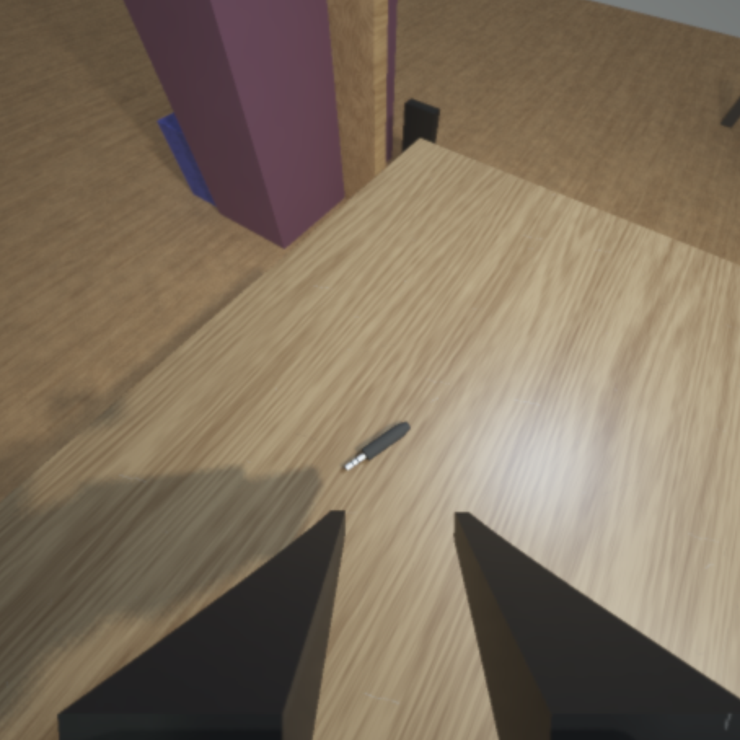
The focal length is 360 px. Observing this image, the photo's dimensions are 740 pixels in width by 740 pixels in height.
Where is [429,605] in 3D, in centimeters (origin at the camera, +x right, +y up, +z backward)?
(3.2, -12.2, -19.7)

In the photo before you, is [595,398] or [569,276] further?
[569,276]

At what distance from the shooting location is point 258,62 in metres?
0.969

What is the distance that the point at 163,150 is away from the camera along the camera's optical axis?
1.817 m

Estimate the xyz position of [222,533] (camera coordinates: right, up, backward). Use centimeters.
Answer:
(-8.1, -9.0, -21.6)

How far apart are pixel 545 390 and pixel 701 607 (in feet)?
0.452

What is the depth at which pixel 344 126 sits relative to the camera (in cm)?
133.0

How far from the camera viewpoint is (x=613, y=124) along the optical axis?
191.7cm

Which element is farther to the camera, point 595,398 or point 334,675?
point 595,398

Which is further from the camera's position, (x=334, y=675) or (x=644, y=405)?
(x=644, y=405)

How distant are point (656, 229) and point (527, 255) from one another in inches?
69.36

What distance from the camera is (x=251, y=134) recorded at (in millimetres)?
1076

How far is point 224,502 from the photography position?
0.224 metres

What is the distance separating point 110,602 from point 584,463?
10.83 inches

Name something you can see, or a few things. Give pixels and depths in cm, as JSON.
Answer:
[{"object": "plug", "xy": [382, 444], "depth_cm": 22.7}]

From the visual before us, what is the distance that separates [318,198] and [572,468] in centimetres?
151.9

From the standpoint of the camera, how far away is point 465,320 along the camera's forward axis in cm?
27.8

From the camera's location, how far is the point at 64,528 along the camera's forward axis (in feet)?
0.724
